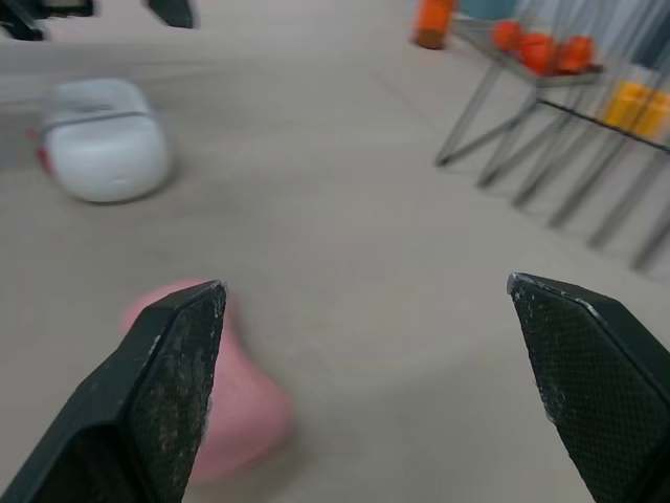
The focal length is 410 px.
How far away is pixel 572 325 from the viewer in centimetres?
7.7

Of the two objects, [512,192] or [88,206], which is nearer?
[88,206]

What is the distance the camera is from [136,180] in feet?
0.857

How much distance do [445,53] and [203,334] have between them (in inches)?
24.23

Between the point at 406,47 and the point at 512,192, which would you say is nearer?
the point at 512,192

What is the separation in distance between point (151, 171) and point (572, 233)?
311 mm

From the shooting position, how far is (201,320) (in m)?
0.085

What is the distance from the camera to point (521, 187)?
0.356m

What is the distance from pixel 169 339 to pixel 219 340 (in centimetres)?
3.0

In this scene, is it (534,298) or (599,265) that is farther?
(599,265)

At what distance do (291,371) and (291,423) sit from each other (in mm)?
28

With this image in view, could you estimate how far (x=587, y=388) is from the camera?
72 mm

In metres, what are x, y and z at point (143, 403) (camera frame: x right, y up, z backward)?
(-0.029, -0.022, -0.060)

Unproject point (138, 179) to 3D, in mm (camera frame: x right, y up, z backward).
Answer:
(-128, 47, -262)

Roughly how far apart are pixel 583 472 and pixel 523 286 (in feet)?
0.126

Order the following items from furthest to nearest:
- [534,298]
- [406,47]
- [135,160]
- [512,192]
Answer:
[406,47]
[512,192]
[135,160]
[534,298]

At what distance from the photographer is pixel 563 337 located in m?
0.080

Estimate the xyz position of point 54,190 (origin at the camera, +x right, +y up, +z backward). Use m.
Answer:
(-0.190, 0.042, -0.272)

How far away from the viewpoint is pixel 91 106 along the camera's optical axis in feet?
0.910

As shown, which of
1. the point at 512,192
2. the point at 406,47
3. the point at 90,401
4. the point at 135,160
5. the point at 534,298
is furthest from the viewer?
the point at 406,47

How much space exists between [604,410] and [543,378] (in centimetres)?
2.0

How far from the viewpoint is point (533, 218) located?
32.9 centimetres

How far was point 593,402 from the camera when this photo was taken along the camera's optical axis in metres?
0.070
